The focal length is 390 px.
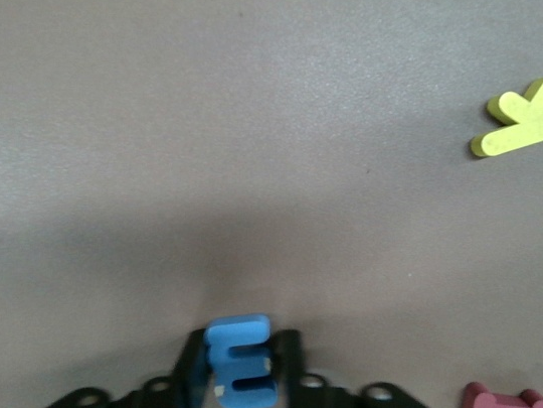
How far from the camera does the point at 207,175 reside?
147mm

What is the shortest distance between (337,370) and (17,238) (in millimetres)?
136

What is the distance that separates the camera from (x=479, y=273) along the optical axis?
15.3cm

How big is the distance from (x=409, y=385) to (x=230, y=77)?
0.463 ft

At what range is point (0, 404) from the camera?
0.510 ft

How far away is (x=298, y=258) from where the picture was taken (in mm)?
151

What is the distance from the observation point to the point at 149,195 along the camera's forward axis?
0.485 ft

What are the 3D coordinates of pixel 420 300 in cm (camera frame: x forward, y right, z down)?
(15.3, 5.9, 3.8)

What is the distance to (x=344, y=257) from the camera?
5.95 inches

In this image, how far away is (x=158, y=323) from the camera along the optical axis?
0.153 metres

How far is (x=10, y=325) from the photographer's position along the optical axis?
0.152m

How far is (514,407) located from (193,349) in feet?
0.424

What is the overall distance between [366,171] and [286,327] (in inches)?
2.71

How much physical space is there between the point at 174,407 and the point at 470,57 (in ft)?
0.507

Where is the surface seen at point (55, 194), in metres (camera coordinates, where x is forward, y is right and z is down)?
(0.147, -0.082, -0.003)

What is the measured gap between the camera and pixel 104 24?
0.141 metres

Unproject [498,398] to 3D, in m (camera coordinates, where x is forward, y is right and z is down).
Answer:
(0.155, 0.092, 0.079)

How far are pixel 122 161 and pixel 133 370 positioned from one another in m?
0.083
